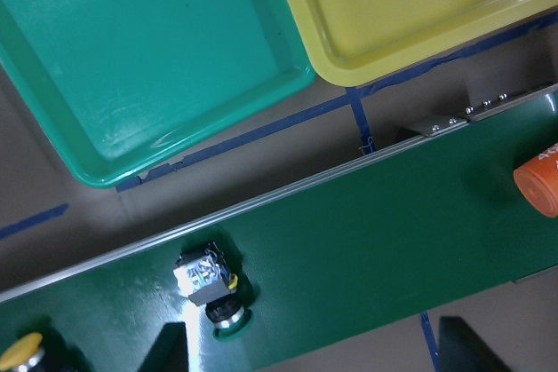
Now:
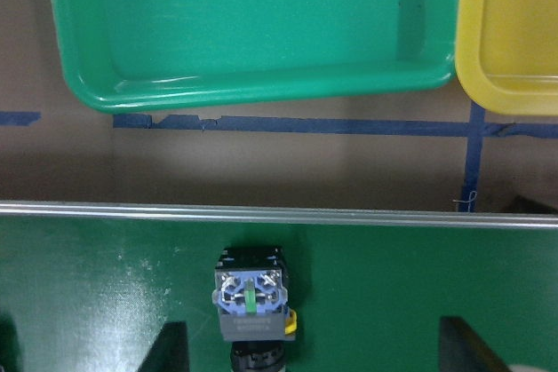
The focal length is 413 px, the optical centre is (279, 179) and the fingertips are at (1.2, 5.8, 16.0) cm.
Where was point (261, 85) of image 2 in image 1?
[196, 131]
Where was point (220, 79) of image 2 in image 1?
[171, 136]
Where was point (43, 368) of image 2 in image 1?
[106, 366]
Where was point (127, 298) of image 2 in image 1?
[138, 306]
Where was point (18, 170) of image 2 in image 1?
[67, 245]
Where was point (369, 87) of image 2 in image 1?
[266, 104]
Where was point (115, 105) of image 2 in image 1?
[113, 179]
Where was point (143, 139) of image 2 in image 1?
[140, 193]
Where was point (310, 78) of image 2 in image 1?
[227, 113]
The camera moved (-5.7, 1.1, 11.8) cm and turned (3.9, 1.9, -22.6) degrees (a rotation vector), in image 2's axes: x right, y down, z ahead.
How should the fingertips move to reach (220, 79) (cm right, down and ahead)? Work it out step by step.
In image 1: (171, 136)
Lens distortion: small
Without the rotation = (171, 136) rotated by (-3.9, -1.9, 22.6) degrees = (177, 122)
Parallax in x = 177 - 220 = -43 px
Pixels from centre = 177 - 279 = -102 px
Depth = (focal length * move right - pixels from centre * move ahead) / parallax = (413 * (-5.7) - (-102) * 11.8) / (-43) = (-2354.1 - (-1203.6)) / (-43) = -1150.5 / (-43) = 26.8 cm
Right of the camera = (x - centre x) * depth / focal length = (220 - 279) * 26.8 / 413 = -3.8 cm
Down from the camera = (y - centre y) * depth / focal length = (79 - 179) * 26.8 / 413 = -6.5 cm
Offset = (right, down, depth) - fingertips = (-3.8, -6.5, 26.8) - (1.2, 5.8, 16.0) = (-5.0, -12.3, 10.8) cm
Between the fingers? no
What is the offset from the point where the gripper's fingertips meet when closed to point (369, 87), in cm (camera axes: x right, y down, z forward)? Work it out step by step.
In image 1: (266, 104)
Lens distortion: small
Without the rotation = (266, 104) rotated by (-3.9, -1.9, 22.6) degrees = (277, 130)
Parallax in x = 277 - 369 = -92 px
Pixels from centre = 277 - 279 = -2 px
Depth = (focal length * move right - pixels from centre * move ahead) / parallax = (413 * (-5.7) - (-2) * 11.8) / (-92) = (-2354.1 - (-23.6)) / (-92) = -2330.5 / (-92) = 25.3 cm
Right of the camera = (x - centre x) * depth / focal length = (369 - 279) * 25.3 / 413 = 5.5 cm
Down from the camera = (y - centre y) * depth / focal length = (87 - 179) * 25.3 / 413 = -5.6 cm
Offset = (right, down, depth) - fingertips = (5.5, -5.6, 25.3) - (1.2, 5.8, 16.0) = (4.3, -11.4, 9.3) cm
Between the fingers? no
